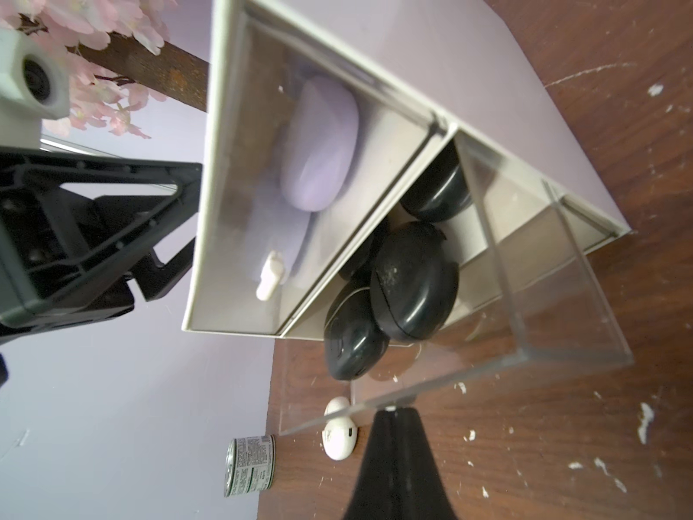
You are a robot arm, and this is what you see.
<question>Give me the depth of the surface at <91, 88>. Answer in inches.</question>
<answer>13.3 inches.</answer>
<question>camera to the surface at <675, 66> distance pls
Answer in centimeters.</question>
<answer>10.0 centimeters.</answer>
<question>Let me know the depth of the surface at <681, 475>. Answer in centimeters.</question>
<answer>8.0 centimeters.</answer>
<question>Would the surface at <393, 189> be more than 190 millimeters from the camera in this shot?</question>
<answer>Nope.</answer>
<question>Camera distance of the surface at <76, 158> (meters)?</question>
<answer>0.161 meters.</answer>
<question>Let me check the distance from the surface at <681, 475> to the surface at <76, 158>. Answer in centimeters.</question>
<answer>27.6 centimeters.</answer>
